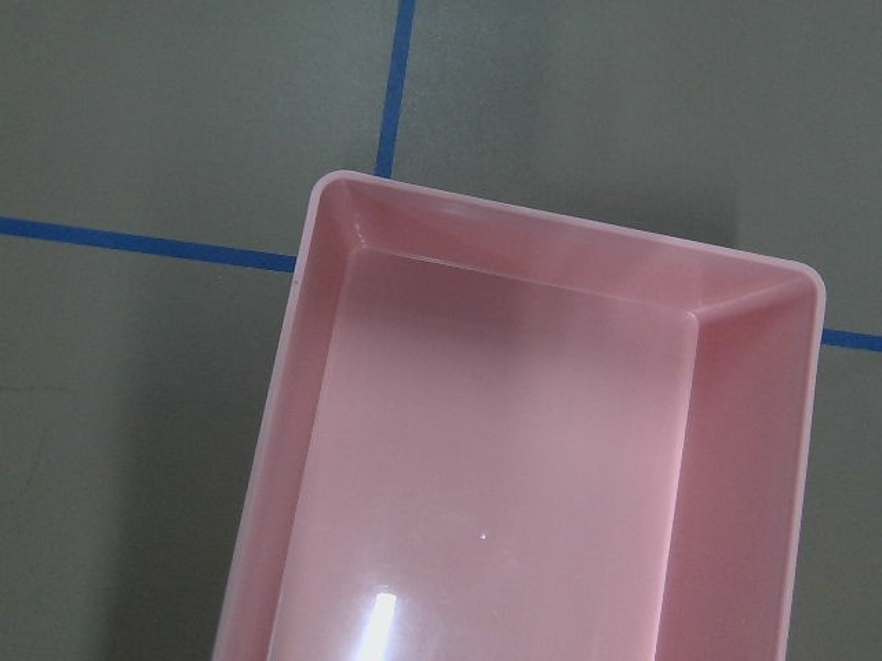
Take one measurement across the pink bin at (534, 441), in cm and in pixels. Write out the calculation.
Physical size ≈ 24.8 cm
Edge pixels: (267, 413), (799, 521)
Size in the image = √((799 - 267)² + (521 - 413)²) = 543 px
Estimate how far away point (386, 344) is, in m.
0.38
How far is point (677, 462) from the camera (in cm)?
38.8
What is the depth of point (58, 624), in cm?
35.3
